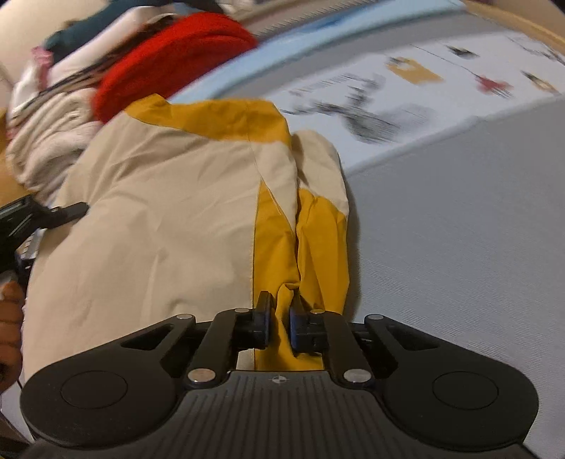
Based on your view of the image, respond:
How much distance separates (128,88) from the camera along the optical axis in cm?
64.8

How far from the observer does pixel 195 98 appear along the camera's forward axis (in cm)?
65.5

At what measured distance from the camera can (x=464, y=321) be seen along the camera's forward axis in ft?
0.525

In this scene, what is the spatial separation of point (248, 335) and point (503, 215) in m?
0.247

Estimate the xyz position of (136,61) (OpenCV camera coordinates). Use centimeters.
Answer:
(-43.8, -53.7, 58.7)

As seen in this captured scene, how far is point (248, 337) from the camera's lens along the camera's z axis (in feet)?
0.302

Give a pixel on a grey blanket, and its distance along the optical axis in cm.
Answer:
(459, 230), 20.0 cm

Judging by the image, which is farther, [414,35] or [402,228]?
[414,35]

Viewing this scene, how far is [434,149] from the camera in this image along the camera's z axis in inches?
10.14

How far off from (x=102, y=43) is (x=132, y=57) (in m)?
0.190

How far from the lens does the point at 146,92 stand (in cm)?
69.0

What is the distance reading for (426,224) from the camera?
21.7 centimetres

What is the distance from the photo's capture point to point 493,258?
172mm

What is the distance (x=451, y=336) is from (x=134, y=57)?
3.203 feet

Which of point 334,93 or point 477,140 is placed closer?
point 477,140

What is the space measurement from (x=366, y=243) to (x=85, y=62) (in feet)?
3.580

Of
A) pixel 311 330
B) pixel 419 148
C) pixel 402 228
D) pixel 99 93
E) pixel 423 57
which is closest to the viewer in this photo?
pixel 311 330

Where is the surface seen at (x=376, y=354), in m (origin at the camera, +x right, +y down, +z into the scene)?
(0.030, 0.037, 0.074)

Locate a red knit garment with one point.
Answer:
(170, 60)
